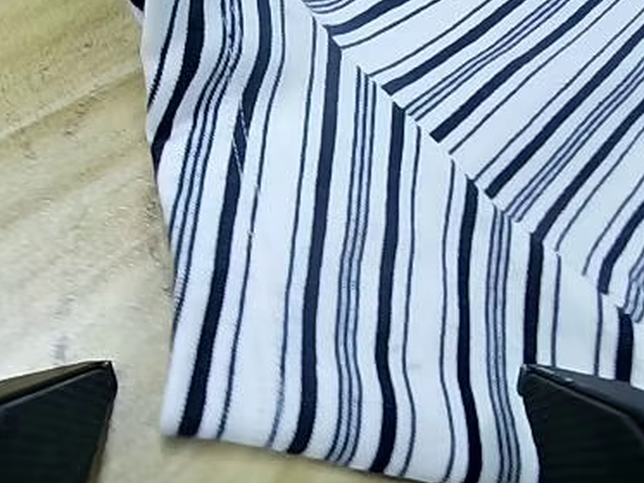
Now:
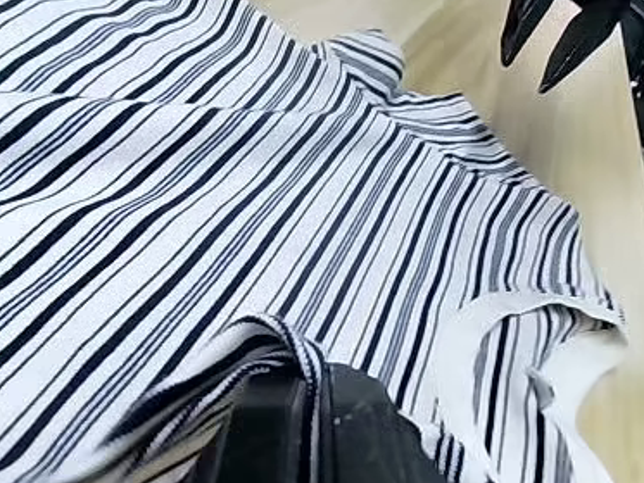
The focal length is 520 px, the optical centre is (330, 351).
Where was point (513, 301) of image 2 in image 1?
out of view
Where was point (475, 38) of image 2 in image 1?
out of view
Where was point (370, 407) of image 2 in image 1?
on the gripper
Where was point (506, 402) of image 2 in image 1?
out of view
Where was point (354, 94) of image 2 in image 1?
out of view
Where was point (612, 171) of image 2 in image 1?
out of view
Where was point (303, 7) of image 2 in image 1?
out of view
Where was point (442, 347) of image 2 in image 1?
out of view
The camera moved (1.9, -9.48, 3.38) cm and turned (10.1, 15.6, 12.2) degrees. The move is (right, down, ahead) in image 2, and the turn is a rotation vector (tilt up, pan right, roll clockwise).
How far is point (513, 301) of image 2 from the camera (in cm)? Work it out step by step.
In image 1: out of view, so can't triangulate
Estimated depth ≈ 25.0 cm
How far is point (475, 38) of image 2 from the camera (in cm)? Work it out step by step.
In image 1: out of view, so can't triangulate
Estimated depth ≈ 46.8 cm
